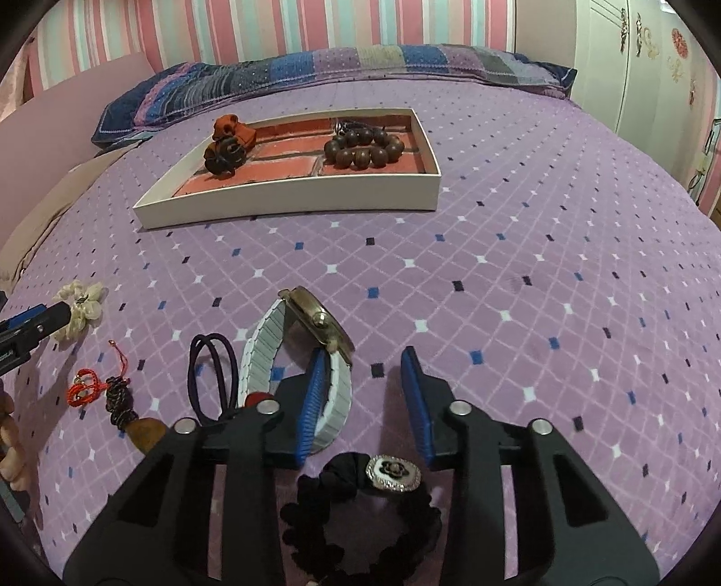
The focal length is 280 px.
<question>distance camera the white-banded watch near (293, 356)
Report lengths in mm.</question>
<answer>I'd say 143 millimeters.</answer>
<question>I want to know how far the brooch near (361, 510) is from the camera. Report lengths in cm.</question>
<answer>About 8.9 centimeters from the camera.</answer>
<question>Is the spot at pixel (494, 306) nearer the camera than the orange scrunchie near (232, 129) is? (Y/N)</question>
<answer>Y.</answer>
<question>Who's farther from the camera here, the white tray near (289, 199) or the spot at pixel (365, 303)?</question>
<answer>Farther: the white tray near (289, 199)</answer>
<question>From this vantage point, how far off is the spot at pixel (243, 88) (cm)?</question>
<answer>Looks like 75.9 centimeters.</answer>
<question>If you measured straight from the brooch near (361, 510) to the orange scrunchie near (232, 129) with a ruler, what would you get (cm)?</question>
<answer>approx 44.8 centimeters</answer>
